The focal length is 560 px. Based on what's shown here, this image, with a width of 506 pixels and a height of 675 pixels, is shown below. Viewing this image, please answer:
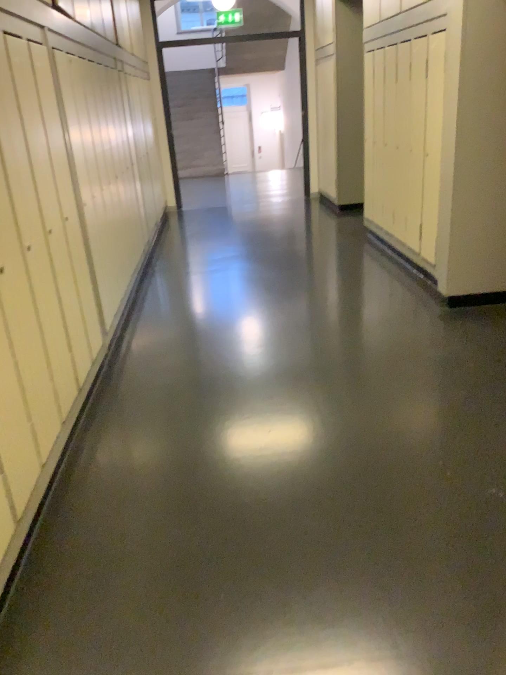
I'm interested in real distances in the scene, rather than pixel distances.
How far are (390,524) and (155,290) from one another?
3.23 metres

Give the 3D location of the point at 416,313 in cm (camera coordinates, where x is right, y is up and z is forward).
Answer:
(114, 11, 389)

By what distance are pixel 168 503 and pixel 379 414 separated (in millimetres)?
1108

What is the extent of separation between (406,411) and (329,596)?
1172 millimetres

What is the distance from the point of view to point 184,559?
6.41ft

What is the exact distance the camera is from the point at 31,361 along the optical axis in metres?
2.14

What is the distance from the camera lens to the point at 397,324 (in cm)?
374

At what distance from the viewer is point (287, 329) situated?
12.5 feet

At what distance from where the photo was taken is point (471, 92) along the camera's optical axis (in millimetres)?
3391

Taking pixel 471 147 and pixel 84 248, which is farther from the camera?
pixel 471 147

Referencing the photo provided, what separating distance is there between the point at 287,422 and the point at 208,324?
146 centimetres

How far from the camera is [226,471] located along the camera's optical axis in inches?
94.3

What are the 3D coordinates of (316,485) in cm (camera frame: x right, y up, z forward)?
(26, -63, 227)

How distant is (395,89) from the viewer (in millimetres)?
4684

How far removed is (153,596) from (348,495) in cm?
82

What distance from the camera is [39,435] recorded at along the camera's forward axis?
2.19 meters

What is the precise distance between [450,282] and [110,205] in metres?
2.44

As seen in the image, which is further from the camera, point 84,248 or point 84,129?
point 84,129

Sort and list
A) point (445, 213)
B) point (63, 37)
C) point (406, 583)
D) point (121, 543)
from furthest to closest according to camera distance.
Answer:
point (445, 213), point (63, 37), point (121, 543), point (406, 583)

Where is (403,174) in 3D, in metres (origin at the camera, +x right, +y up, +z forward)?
(1.26, 1.30, 4.68)

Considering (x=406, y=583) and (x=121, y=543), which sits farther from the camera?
(x=121, y=543)

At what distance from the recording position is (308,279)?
4781 mm

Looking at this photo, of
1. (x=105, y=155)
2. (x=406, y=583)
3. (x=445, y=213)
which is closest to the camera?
(x=406, y=583)
